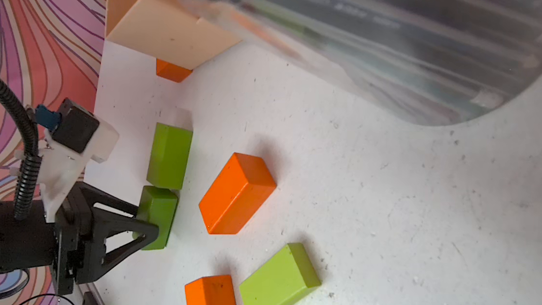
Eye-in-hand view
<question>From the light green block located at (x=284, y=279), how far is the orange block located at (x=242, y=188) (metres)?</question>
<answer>I'd say 0.065 metres.</answer>
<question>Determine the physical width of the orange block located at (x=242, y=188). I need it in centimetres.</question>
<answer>About 3.9 centimetres.</answer>
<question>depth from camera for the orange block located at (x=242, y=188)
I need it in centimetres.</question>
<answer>I'd say 23.3 centimetres.</answer>
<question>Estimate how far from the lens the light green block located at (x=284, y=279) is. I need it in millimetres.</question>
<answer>215 millimetres, roughly.</answer>
